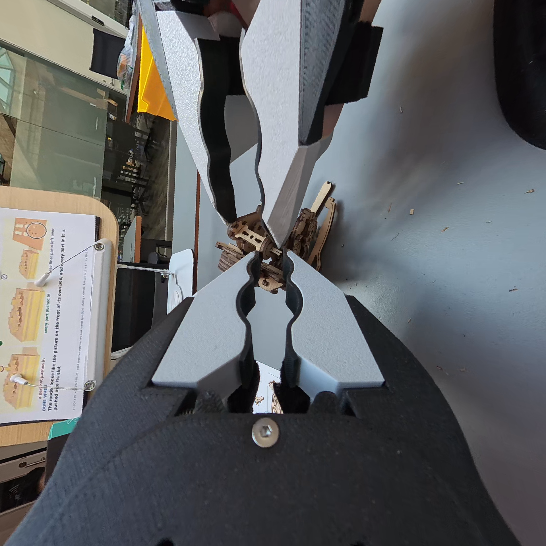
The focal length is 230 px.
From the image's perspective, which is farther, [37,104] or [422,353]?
[37,104]

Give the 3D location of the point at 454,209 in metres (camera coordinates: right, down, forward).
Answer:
(0.092, -0.032, 0.116)

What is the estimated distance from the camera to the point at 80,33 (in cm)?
345.2

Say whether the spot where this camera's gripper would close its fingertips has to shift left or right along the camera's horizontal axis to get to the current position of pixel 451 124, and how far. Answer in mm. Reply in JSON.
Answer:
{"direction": "right", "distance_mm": 93}

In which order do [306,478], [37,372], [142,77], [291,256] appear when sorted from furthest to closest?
[142,77] > [37,372] > [291,256] > [306,478]

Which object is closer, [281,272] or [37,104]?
[281,272]

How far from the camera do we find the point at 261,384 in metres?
0.24

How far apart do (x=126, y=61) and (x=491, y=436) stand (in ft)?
8.62

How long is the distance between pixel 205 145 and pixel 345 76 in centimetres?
7.1

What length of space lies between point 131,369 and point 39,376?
0.38 metres

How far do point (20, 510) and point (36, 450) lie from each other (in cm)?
78.1

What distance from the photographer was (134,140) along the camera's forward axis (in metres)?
4.06

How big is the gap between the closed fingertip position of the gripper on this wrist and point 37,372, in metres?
0.38

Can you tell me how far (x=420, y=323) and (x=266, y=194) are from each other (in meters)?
0.11

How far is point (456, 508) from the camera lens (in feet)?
0.13

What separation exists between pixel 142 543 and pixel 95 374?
364 mm

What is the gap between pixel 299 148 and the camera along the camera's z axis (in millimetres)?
90

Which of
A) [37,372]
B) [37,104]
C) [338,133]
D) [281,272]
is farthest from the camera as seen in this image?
[37,104]

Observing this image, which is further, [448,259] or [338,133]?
[338,133]

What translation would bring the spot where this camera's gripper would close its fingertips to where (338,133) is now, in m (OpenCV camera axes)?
(0.051, -0.093, 0.023)

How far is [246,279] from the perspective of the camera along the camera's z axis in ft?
0.34

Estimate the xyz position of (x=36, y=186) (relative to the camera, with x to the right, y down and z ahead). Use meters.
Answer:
(-3.144, -1.153, 3.049)

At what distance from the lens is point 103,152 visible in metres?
3.51

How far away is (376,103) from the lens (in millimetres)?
153

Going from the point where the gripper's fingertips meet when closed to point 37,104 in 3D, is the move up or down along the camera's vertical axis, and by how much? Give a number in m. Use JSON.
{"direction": "up", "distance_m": 2.273}

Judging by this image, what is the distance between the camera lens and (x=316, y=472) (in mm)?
44

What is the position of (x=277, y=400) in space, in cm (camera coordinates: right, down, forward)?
(0.4, 11.6, 20.9)
